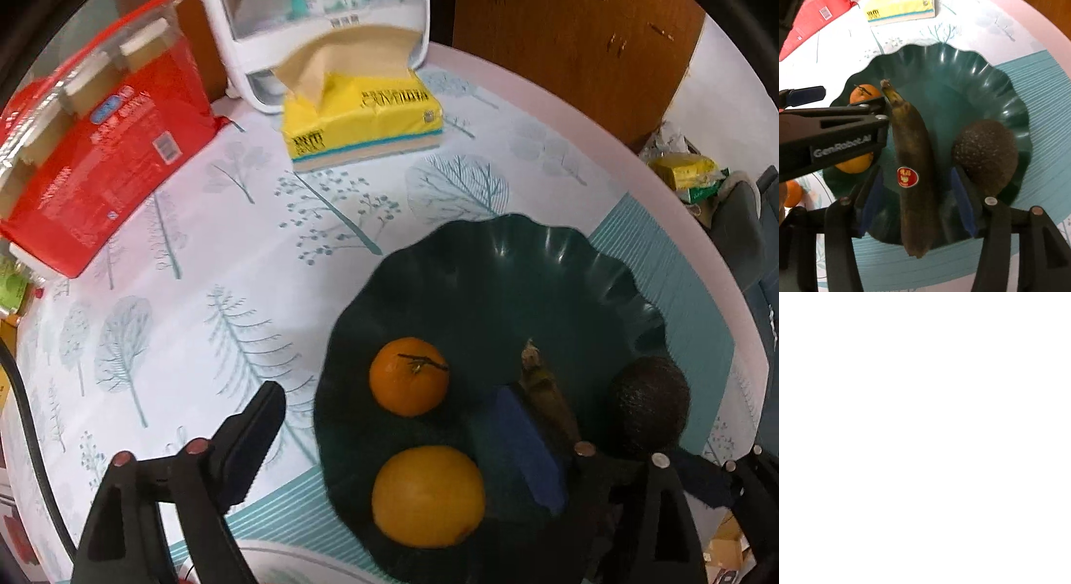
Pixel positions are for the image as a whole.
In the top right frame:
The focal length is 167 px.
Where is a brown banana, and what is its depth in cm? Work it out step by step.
Position in the image: (913, 156)
Opposite edges: (897, 169), (935, 164)
Size in pixels = √((935 − 897)² + (169 − 164)²) = 38 px
Actual size ≈ 3.5 cm
Distance from the camera = focal length × actual size ÷ size in pixels = 167 × 3.5 ÷ 38 = 15.4 cm
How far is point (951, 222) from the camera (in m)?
0.133
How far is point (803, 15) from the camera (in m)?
0.278
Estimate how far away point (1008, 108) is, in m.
0.162
